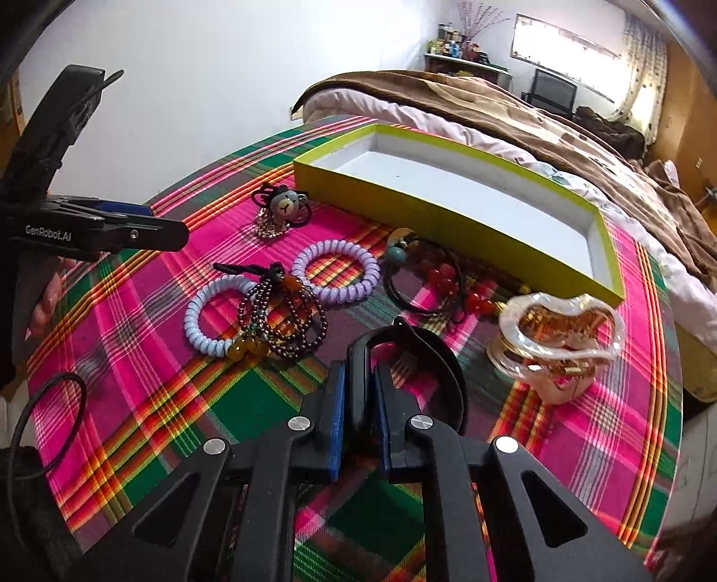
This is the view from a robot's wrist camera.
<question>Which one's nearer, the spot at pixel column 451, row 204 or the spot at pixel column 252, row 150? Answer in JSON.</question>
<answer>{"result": "spot at pixel column 451, row 204"}</answer>
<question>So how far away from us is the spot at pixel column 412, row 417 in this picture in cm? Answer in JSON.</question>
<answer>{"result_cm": 7.6}</answer>
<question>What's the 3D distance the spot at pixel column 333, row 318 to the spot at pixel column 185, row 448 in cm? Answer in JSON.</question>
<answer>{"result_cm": 10.7}</answer>
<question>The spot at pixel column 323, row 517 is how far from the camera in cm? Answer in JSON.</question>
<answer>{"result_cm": 8.8}</answer>
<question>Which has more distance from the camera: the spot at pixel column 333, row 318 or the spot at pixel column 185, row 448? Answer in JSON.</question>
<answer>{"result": "spot at pixel column 333, row 318"}</answer>
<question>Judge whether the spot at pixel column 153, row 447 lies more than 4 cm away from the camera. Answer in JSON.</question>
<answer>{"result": true}</answer>
